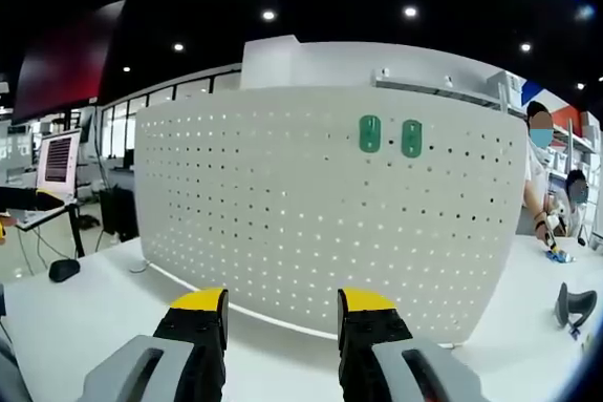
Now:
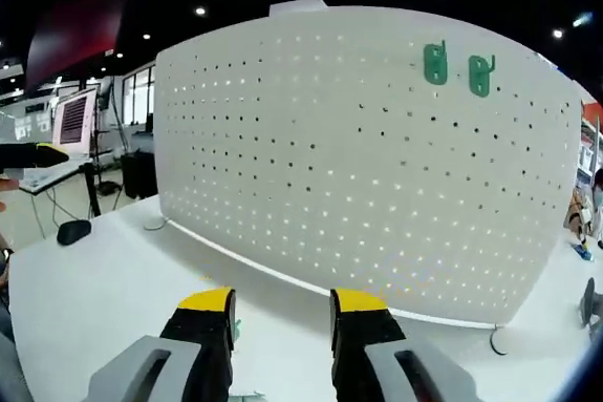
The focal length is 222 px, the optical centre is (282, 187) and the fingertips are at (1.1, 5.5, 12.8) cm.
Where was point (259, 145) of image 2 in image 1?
[229, 190]
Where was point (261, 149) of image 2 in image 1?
[231, 193]
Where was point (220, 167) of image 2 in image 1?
[195, 209]
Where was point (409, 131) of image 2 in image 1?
[347, 194]
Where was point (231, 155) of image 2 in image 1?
[205, 199]
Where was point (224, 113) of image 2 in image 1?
[198, 161]
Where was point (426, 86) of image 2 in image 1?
[361, 155]
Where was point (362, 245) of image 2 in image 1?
[332, 275]
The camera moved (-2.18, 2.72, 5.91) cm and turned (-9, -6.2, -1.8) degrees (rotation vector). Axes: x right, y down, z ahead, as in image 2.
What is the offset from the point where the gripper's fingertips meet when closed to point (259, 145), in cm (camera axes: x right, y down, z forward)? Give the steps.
Match in image 1: (229, 190)
Lens distortion: small
With the camera's turn undone = (229, 190) rotated by (9, 6.2, 1.8) degrees = (254, 154)
Parallax in y = 154 - 145 = 9 px, too small to triangulate
Depth ≈ 28.0 cm
Right of the camera = (x - centre x) * depth / focal length = (259 - 282) * 28.0 / 222 = -2.9 cm
Down from the camera = (y - centre y) * depth / focal length = (145 - 187) * 28.0 / 222 = -5.3 cm
From the fingertips = (right, down, depth) - fingertips = (-2.9, -5.3, 28.0) - (1.1, 5.5, 12.8) = (-4.0, -10.8, 15.2) cm
Between the fingers? no
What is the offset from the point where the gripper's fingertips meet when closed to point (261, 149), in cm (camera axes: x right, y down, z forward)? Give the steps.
Match in image 1: (231, 193)
Lens distortion: small
With the camera's turn undone = (231, 193) rotated by (9, 6.2, 1.8) degrees = (256, 157)
Parallax in y = 157 - 149 = 8 px, too small to triangulate
Depth ≈ 28.1 cm
Right of the camera = (x - centre x) * depth / focal length = (261 - 282) * 28.1 / 222 = -2.7 cm
Down from the camera = (y - centre y) * depth / focal length = (149 - 187) * 28.1 / 222 = -4.8 cm
From the fingertips = (right, down, depth) - fingertips = (-2.7, -4.8, 28.1) - (1.1, 5.5, 12.8) = (-3.8, -10.3, 15.3) cm
Between the fingers? no
